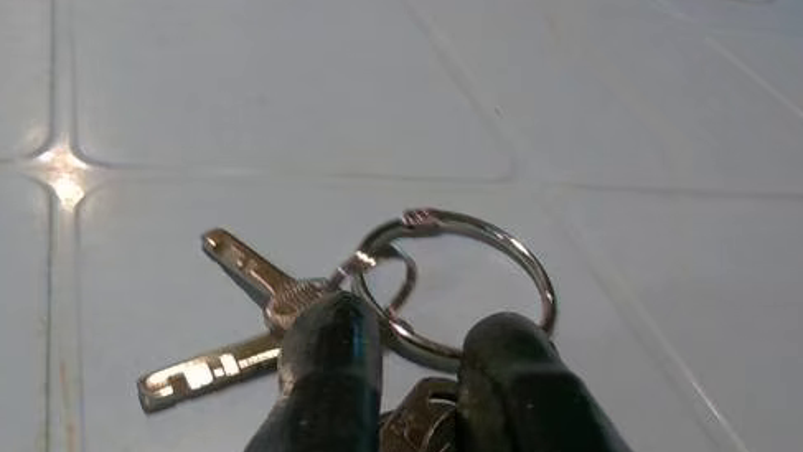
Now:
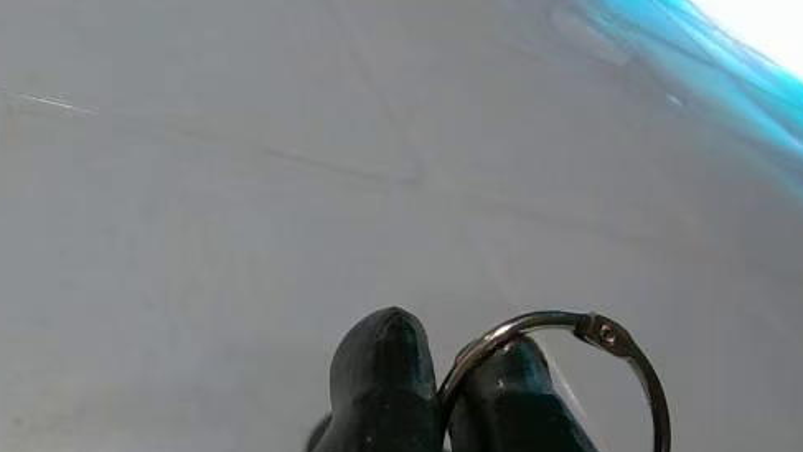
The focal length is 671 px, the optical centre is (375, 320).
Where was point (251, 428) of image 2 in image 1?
hidden
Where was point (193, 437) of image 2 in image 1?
out of view
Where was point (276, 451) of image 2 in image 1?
out of view
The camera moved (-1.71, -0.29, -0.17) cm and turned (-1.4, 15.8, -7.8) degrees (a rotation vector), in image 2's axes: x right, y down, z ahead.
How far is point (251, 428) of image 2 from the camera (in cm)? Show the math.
Same point in image 1: hidden, so can't triangulate
Depth by eye ≈ 10.3 cm
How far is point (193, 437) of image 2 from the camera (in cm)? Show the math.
Same point in image 1: out of view, so can't triangulate
Depth by eye ≈ 9.8 cm
